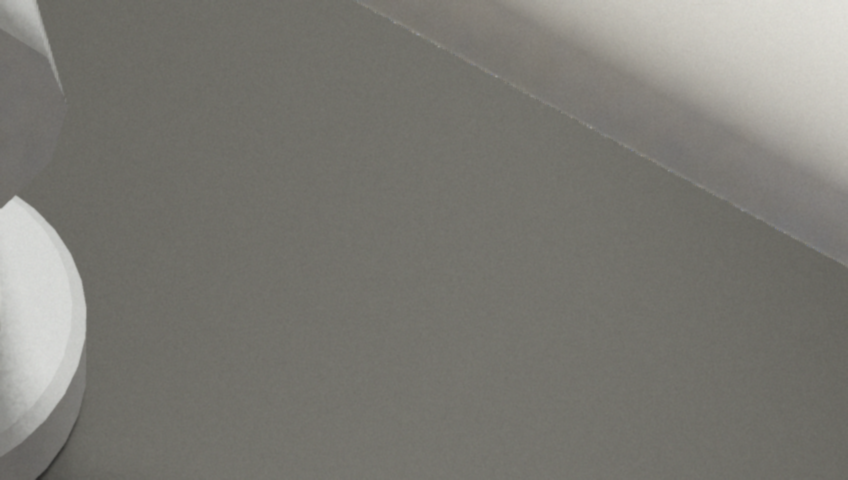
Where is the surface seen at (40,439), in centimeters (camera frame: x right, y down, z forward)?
(-10.8, 5.6, 61.7)

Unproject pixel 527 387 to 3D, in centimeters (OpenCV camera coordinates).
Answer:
(3.2, 4.5, 67.5)

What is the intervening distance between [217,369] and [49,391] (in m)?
0.066

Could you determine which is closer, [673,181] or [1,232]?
[1,232]

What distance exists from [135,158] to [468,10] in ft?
1.198

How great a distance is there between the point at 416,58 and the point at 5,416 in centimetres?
21.0

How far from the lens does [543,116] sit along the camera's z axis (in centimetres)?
73.8

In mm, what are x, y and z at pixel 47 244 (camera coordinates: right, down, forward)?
(-110, 1, 641)

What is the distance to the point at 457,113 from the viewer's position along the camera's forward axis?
28.89 inches

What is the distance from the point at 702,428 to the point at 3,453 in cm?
21.2

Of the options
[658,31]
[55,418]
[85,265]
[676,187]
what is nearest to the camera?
[658,31]

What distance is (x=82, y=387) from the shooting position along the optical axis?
0.644 meters

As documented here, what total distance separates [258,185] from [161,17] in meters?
0.076

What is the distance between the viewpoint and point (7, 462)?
609 mm

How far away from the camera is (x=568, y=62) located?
35.9cm

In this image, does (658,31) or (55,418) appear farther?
(55,418)

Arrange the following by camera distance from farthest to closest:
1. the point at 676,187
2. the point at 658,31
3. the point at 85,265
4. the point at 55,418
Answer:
the point at 676,187 > the point at 85,265 > the point at 55,418 > the point at 658,31

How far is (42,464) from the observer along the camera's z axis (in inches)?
24.78

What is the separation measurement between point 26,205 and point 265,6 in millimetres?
137

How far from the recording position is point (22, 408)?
0.609 m

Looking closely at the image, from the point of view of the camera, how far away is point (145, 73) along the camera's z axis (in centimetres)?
72.7

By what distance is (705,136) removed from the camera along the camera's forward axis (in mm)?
364
